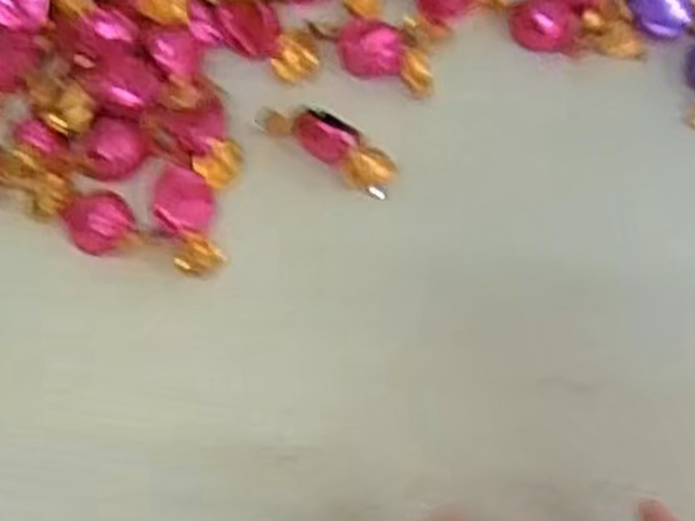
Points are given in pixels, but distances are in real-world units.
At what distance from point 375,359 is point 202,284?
0.273 feet

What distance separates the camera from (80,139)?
45.3 centimetres

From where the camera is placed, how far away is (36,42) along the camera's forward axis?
48.8 centimetres

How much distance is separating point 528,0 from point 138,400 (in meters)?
0.280

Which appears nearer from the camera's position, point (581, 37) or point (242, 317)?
point (242, 317)

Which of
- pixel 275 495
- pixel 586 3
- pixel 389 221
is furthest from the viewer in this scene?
pixel 586 3

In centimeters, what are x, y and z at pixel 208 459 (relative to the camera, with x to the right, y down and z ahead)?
(-5.7, 8.1, 39.4)

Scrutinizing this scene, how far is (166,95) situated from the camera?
1.476 ft

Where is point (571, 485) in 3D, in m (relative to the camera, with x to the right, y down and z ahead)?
(0.089, 0.090, 0.385)

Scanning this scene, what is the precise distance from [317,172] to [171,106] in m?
0.075

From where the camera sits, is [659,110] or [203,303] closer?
[203,303]

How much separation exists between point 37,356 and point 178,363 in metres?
0.058

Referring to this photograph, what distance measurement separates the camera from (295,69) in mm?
490

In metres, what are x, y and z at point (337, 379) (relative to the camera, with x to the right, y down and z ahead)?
(-0.004, 0.051, 0.413)

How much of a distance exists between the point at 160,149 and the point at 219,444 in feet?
0.470

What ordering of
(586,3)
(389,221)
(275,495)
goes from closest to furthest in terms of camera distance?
(275,495) < (389,221) < (586,3)

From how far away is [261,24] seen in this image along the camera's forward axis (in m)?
0.482

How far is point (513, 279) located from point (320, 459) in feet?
0.388

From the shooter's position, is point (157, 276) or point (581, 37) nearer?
point (157, 276)

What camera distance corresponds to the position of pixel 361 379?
1.360 ft

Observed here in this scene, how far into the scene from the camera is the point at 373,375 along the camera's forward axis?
41.5cm

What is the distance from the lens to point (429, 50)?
0.491 m

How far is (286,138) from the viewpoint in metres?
0.455
